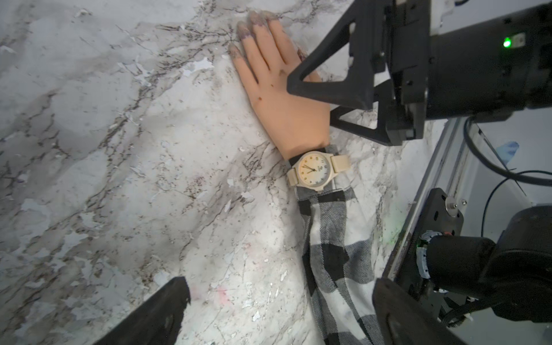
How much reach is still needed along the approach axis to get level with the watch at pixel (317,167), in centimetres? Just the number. 10.6
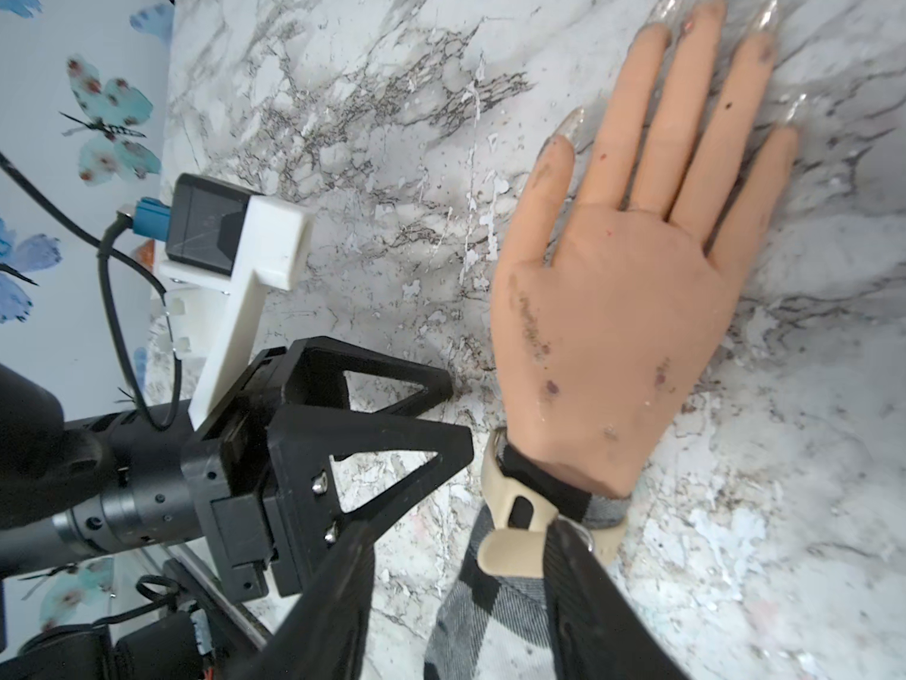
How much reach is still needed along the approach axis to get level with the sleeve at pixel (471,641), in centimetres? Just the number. 2.1
